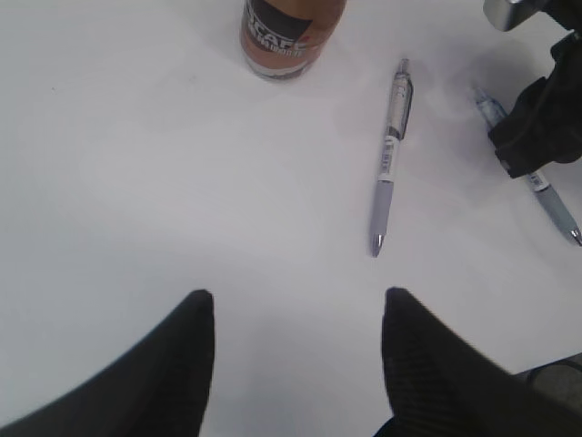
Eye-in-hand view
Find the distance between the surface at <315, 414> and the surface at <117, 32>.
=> Roughly 0.276 metres.
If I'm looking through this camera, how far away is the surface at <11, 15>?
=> Roughly 0.275 metres.
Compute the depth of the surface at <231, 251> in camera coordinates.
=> 0.290 metres from the camera.
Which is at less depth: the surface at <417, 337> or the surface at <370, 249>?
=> That's the surface at <417, 337>.
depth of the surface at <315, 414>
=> 0.291 metres, roughly.
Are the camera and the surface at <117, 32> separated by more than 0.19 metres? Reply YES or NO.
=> YES.
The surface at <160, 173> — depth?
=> Roughly 0.285 metres.
